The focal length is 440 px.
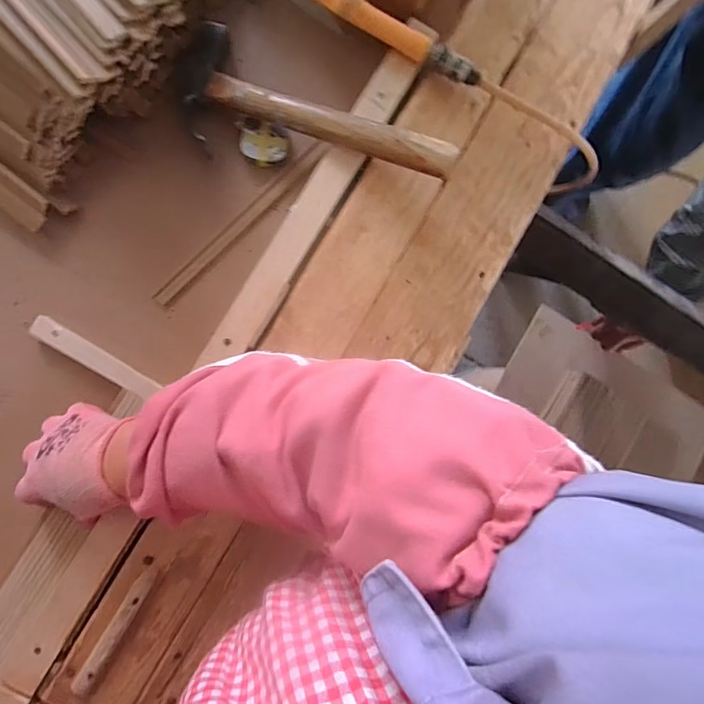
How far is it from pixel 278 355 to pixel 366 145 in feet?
0.735

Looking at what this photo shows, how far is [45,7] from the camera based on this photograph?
328mm

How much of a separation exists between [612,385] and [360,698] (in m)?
0.885

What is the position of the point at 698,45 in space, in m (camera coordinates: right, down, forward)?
(0.495, -0.442, 0.668)

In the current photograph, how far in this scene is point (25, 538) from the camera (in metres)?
0.374

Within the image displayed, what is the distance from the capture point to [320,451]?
0.751ft

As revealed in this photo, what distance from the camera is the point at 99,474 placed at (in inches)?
11.57

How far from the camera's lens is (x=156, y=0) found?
1.123ft

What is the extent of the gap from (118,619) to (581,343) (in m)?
0.904

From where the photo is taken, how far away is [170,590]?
38.2cm

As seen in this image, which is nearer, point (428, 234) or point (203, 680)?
point (203, 680)

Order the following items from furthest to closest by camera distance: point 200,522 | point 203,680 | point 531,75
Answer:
point 531,75 → point 200,522 → point 203,680

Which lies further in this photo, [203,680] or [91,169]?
[91,169]

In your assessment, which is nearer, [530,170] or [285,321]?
[285,321]

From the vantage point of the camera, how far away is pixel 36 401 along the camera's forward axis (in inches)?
15.54

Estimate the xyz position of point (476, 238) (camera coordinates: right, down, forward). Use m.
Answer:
(0.125, -0.117, 0.458)

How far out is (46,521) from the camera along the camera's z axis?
1.234ft

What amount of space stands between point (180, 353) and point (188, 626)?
0.824ft

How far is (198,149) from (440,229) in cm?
25.9

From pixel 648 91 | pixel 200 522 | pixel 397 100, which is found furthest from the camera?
pixel 648 91

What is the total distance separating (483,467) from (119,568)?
0.354 meters

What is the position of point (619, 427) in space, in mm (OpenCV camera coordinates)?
(515, 145, 897)

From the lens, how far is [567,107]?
0.482 m
